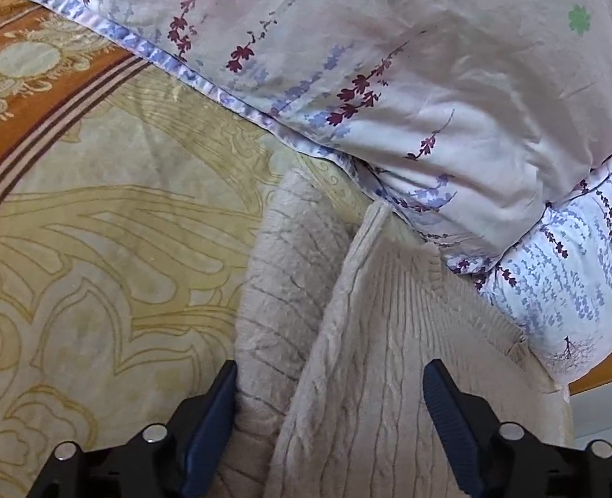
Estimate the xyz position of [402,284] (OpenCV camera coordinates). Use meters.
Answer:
(0.057, 0.021, 0.191)

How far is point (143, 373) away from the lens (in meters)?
0.098

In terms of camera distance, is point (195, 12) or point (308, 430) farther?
point (195, 12)

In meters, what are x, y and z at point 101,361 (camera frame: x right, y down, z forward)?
(-0.068, 0.034, 0.090)

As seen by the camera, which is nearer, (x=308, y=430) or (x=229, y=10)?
(x=308, y=430)

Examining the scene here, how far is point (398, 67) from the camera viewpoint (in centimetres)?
15.8

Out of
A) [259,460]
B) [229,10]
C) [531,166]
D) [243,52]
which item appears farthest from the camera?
[531,166]

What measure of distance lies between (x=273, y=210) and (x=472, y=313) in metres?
0.214

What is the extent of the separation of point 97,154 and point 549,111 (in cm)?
27.2

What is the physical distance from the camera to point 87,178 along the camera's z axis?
0.114 metres

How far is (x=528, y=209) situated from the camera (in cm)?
24.3

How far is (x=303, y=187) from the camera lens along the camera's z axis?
150mm

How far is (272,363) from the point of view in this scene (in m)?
0.114

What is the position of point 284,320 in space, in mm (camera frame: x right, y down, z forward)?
(-8, 27, 125)

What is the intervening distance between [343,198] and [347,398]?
12.8 cm

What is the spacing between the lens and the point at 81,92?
0.127m

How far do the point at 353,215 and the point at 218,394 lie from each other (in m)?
0.147

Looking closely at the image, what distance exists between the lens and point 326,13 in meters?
0.130

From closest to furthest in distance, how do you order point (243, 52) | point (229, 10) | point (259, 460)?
1. point (259, 460)
2. point (229, 10)
3. point (243, 52)

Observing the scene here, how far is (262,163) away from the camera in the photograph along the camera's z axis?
7.41 inches

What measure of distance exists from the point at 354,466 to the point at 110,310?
10.5 centimetres

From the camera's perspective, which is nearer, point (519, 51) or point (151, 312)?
point (151, 312)

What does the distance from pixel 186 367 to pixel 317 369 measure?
0.156 ft
